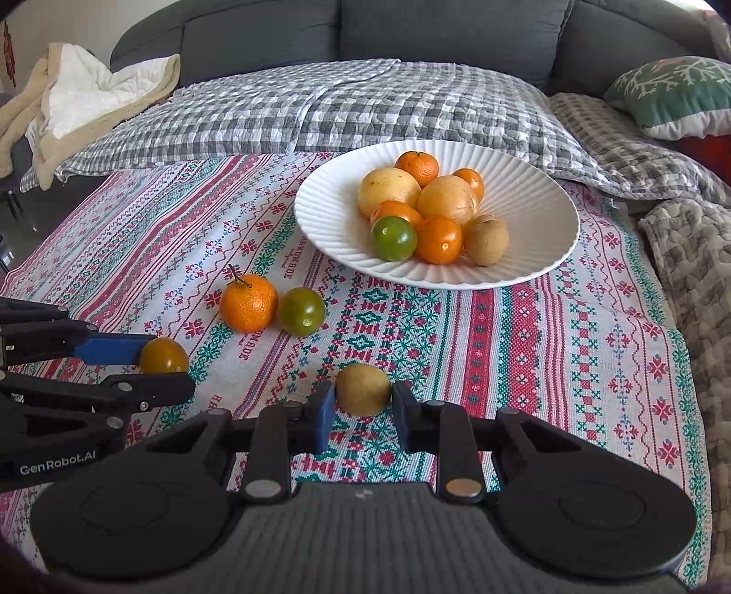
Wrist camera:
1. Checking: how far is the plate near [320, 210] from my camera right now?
239 millimeters
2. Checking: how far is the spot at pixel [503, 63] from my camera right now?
581 millimeters
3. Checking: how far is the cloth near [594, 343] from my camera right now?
173 millimeters
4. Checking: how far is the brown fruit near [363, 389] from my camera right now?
137 millimeters
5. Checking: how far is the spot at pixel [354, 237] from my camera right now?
226 millimeters
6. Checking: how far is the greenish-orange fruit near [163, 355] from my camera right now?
160 millimeters
